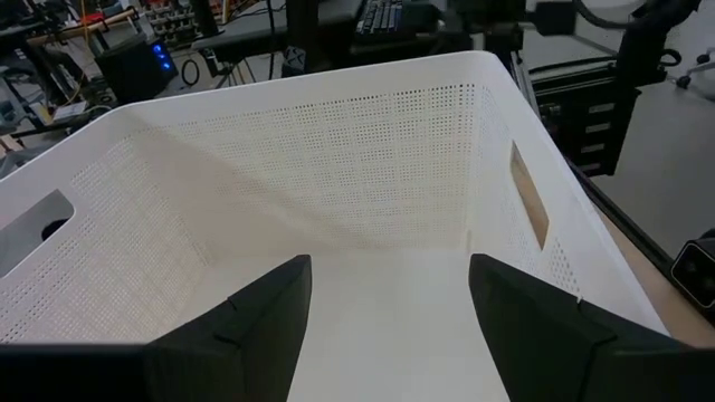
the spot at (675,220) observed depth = 139.3 centimetres
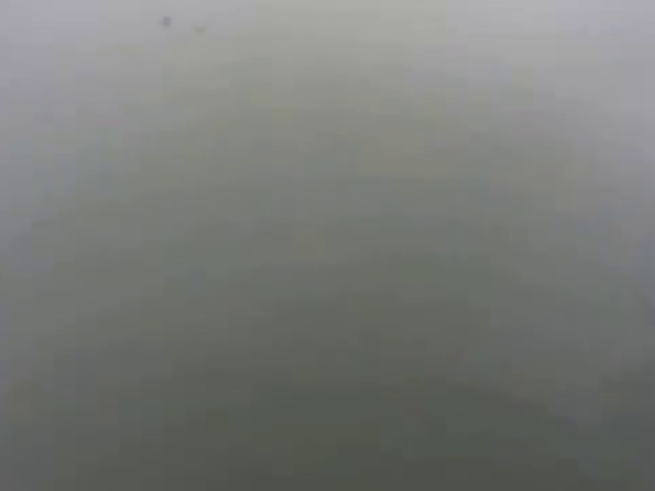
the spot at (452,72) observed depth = 4.8 centimetres
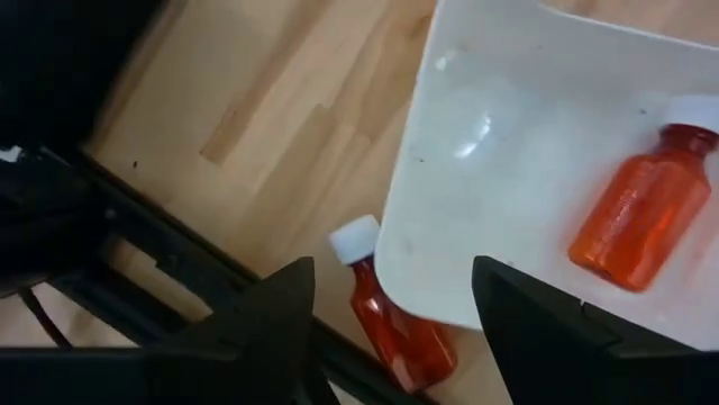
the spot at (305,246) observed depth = 23.7 centimetres
